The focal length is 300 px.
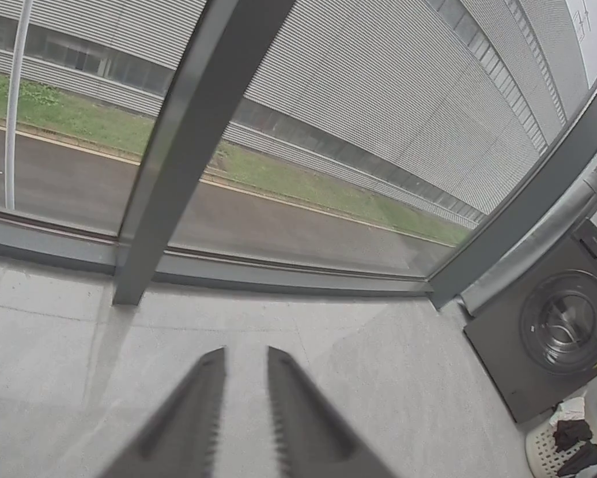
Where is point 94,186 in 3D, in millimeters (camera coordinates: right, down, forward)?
(-428, -101, 532)

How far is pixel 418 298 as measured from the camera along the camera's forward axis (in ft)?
4.878

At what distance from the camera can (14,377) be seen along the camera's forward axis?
1.261ft

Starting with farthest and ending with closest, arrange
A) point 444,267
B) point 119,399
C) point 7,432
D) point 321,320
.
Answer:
point 444,267 > point 321,320 > point 119,399 > point 7,432

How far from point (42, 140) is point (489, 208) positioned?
155.7 centimetres

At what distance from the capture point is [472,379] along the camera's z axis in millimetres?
1266

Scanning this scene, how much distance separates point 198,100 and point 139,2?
0.699ft

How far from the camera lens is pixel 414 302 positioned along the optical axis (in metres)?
1.443

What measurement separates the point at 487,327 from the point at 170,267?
4.796 ft

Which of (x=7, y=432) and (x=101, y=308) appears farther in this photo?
(x=101, y=308)

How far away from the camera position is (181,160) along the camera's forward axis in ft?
1.325

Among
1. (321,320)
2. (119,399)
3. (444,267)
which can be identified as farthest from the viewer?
(444,267)

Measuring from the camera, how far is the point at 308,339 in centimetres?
90.6

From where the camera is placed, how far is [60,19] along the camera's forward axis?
0.951 ft

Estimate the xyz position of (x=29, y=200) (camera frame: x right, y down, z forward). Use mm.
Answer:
(-579, -66, 487)

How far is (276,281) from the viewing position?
3.089 ft

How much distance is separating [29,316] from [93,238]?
0.776 feet

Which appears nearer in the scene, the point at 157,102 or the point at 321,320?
the point at 157,102

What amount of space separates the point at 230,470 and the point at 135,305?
421mm

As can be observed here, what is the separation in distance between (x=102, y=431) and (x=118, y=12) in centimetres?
73.3

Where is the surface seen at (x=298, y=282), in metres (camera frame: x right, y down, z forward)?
(0.001, 0.142, 0.998)

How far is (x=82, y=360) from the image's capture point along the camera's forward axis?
497 mm

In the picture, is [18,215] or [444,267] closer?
[18,215]
